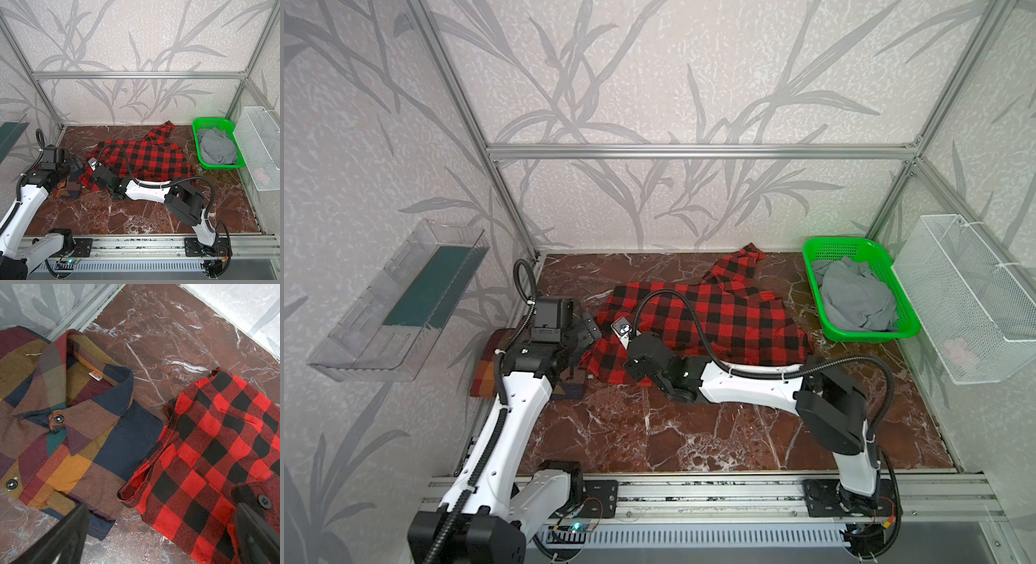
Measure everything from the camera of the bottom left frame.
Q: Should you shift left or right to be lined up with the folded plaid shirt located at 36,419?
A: Confirmed: left.
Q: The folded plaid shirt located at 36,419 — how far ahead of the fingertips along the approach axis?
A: 5.7 in or so.
